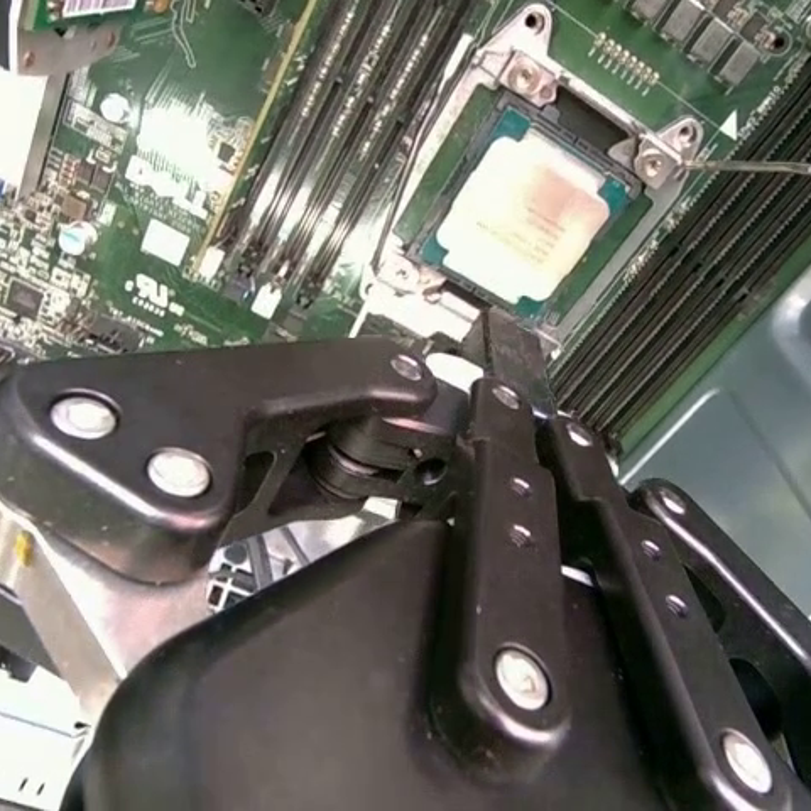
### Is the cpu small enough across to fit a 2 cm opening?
no

